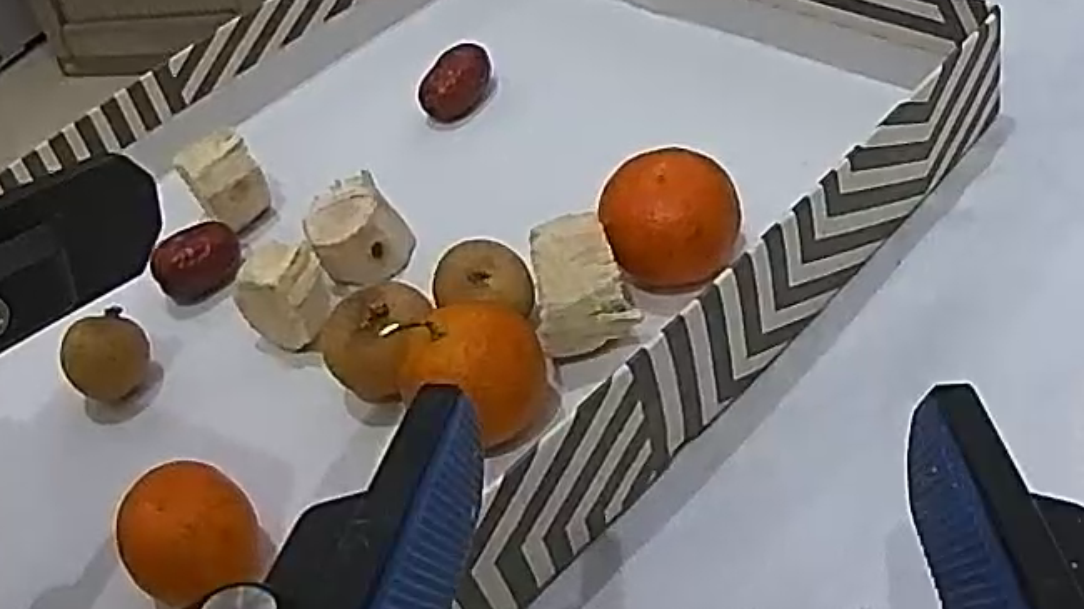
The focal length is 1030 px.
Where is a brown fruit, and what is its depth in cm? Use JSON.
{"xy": [359, 341], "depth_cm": 22.2}
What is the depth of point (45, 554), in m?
0.207
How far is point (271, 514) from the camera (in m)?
0.212
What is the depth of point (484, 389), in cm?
20.5
